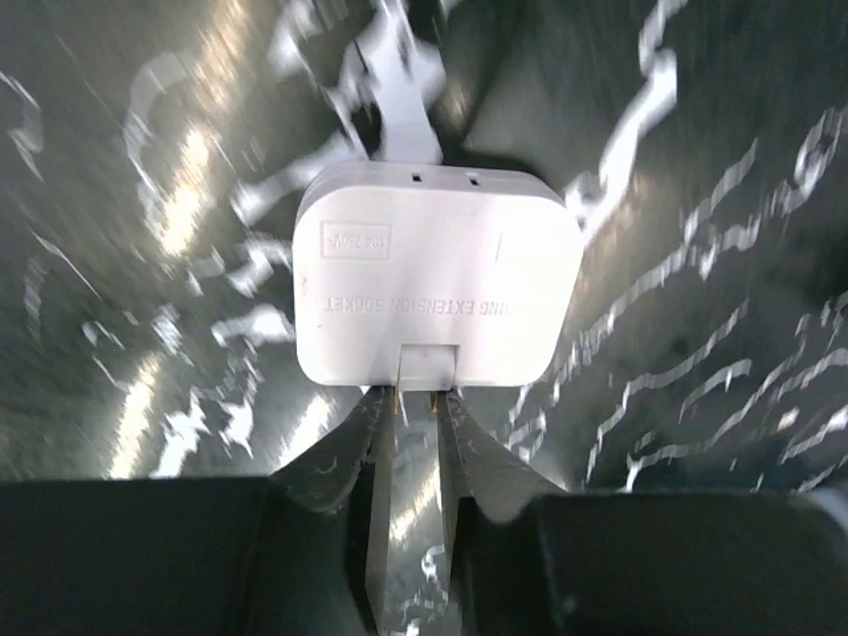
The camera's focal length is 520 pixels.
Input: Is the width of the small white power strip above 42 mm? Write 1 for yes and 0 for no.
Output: 1
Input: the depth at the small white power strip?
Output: 114 mm.
